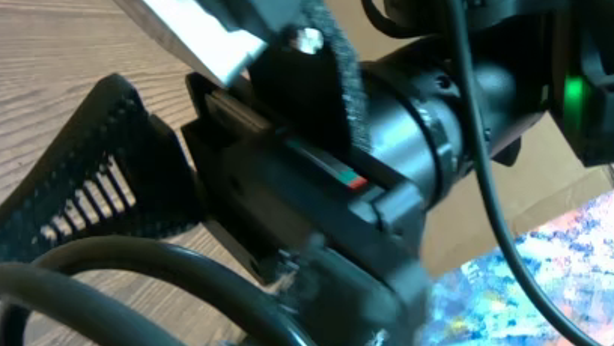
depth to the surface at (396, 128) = 6 in.
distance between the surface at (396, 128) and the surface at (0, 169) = 15 in.
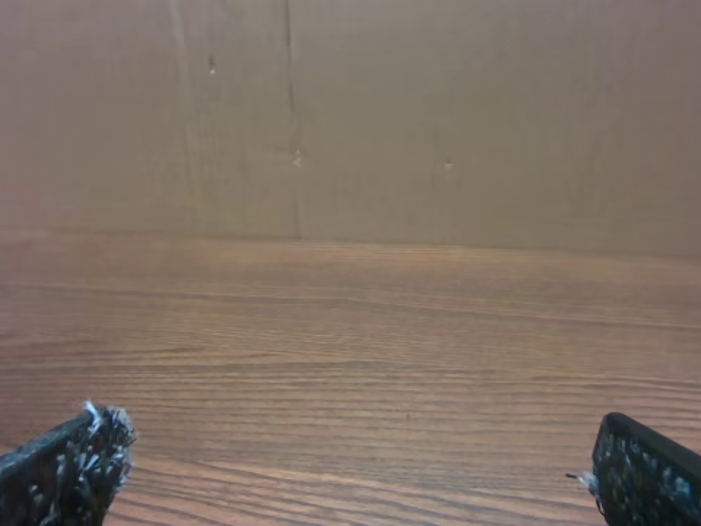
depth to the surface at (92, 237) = 27 in.
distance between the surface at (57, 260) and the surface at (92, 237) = 3 in.
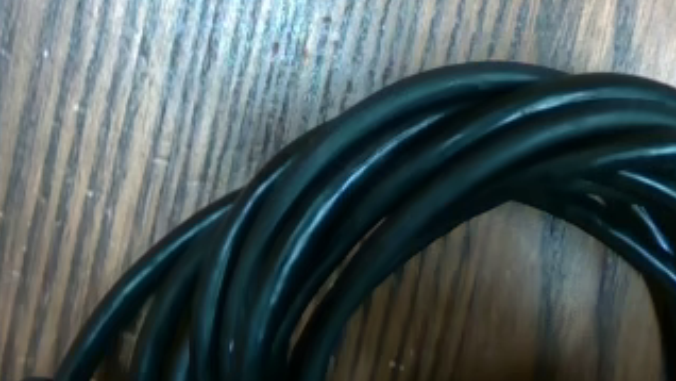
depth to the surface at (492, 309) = 4 in.
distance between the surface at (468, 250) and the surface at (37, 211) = 3 in.
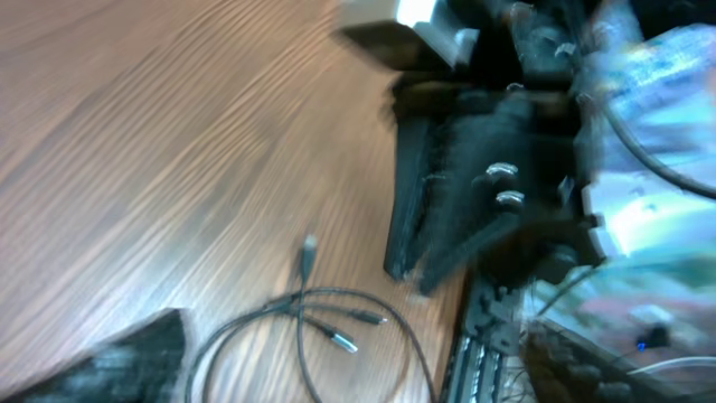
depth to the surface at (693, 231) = 11 in.
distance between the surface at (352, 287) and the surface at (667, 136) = 33 in.
